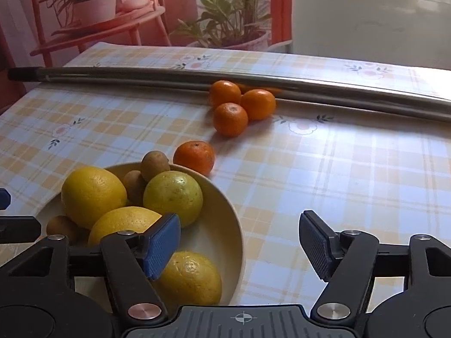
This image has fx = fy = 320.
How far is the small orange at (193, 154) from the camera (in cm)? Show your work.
Actual size ≈ 3.8 cm
Edge pixels: (177, 148), (214, 162)
Size in the image = √((214 - 177)² + (162 - 148)²) = 40 px
Depth = focal length · actual size / size in the image = 320 · 3.8 / 40 = 30.4 cm
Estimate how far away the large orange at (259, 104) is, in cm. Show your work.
Actual size ≈ 3.6 cm
Edge pixels: (250, 89), (267, 117)
Size in the image = √((267 - 250)² + (117 - 89)²) = 33 px
Depth = focal length · actual size / size in the image = 320 · 3.6 / 33 = 34.9 cm
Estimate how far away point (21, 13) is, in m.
0.764
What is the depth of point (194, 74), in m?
0.424
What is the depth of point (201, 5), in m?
1.036
